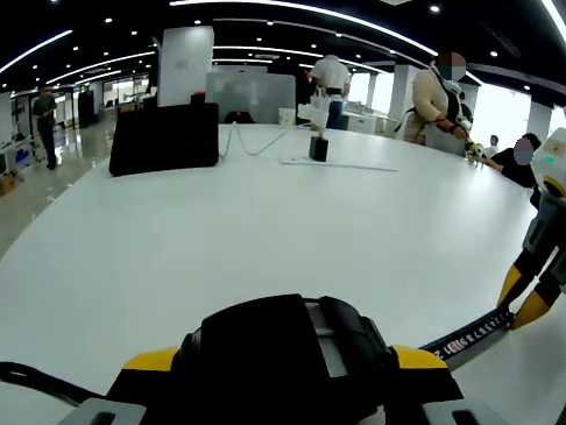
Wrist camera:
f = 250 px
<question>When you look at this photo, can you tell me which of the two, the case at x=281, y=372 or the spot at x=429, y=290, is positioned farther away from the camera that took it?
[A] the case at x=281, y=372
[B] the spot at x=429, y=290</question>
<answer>[B]</answer>
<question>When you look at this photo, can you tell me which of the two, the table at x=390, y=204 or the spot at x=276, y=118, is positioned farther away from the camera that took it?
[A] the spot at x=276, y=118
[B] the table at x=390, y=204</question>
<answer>[A]</answer>
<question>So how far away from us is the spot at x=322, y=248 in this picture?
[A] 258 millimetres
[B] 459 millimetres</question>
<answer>[A]</answer>
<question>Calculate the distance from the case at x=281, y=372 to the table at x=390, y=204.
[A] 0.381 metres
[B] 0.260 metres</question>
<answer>[A]</answer>
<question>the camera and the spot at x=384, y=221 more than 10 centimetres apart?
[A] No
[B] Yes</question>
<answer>[B]</answer>
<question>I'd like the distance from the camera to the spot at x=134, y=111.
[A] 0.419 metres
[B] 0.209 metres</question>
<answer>[A]</answer>
